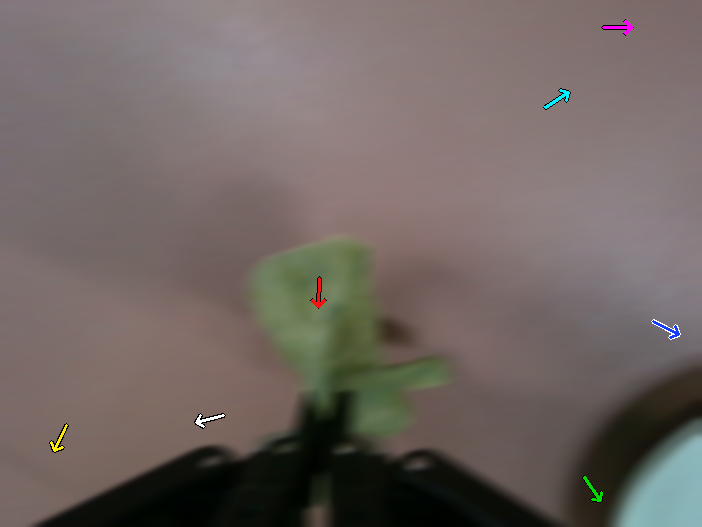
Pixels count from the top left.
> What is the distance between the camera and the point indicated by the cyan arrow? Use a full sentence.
Looking through the camera, the point indicated by the cyan arrow is about 20.3 cm away.
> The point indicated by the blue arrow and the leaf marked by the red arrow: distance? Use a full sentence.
The real-world distance between the point indicated by the blue arrow and the leaf marked by the red arrow is approximately 20.3 cm.
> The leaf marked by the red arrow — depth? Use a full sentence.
The estimated depth of the leaf marked by the red arrow from the camera is 14.7 cm.
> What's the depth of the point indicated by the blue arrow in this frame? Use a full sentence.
The point indicated by the blue arrow is at a depth of 22.5 cm.
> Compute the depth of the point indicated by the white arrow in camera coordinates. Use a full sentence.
The point indicated by the white arrow appears at a camera distance of 26.4 cm.
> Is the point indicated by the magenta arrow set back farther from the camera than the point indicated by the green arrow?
Nope.
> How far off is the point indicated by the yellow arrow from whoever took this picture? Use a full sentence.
The camera sees the point indicated by the yellow arrow at a depth of 27.9 cm.
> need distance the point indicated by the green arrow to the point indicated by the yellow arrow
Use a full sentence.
Taking depth into account, the point indicated by the green arrow and the point indicated by the yellow arrow are 34.7 cm apart.
